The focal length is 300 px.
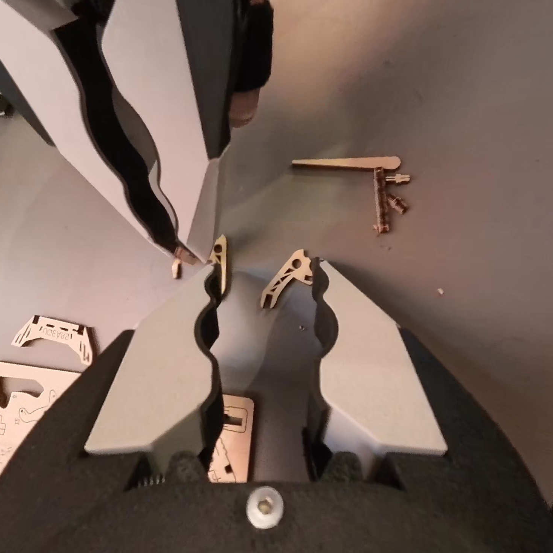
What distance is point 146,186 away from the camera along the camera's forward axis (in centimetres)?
13.0

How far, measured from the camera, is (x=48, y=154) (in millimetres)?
202

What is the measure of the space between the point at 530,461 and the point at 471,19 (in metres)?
0.21

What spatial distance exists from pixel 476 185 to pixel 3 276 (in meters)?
0.28

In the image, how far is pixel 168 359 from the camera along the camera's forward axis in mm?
79

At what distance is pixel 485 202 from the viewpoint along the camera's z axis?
146 millimetres

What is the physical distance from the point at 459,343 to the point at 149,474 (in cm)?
13.2

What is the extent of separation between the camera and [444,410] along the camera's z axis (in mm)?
68

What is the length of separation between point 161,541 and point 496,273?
0.510 ft

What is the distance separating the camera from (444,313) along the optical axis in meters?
0.14

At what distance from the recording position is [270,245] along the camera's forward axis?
161mm

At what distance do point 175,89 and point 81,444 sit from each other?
0.09 m

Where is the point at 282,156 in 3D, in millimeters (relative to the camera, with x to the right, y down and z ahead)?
(3, -64, 170)

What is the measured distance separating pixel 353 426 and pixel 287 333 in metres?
0.09

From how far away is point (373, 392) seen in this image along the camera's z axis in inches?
2.82

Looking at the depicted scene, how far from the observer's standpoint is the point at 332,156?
165 mm

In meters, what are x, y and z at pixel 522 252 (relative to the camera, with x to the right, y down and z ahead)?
(0.108, -0.010, 0.139)

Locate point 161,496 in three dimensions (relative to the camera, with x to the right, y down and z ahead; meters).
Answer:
(-0.019, 0.037, 0.047)
